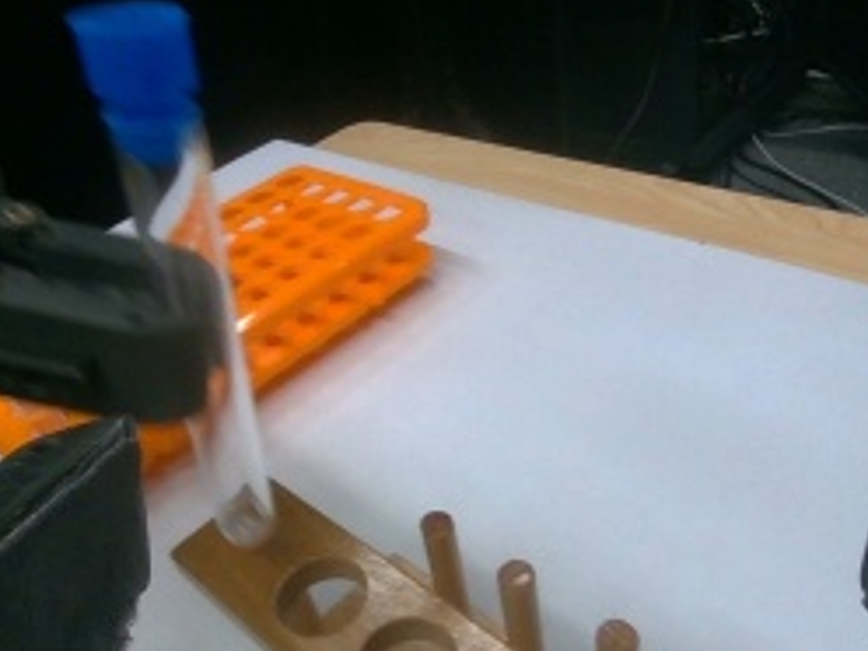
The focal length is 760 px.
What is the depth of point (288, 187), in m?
0.464
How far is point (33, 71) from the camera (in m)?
0.988
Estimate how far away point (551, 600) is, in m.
0.270
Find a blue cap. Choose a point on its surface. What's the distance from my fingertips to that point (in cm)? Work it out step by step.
Where the fingertips would meet: at (485, 449), depth ≈ 11.2 cm
Blue cap: at (134, 47), depth ≈ 10.6 cm
Forward = object depth - fingertip depth = 10.6 - 11.2 = -0.6 cm
Right of the fingertips ≈ -5.0 cm
Down from the fingertips ≈ -5.7 cm
Distance = √(forward² + right² + down²) = √((-0.6)² + (-5.0)² + (-5.7)²) = 7.6 cm
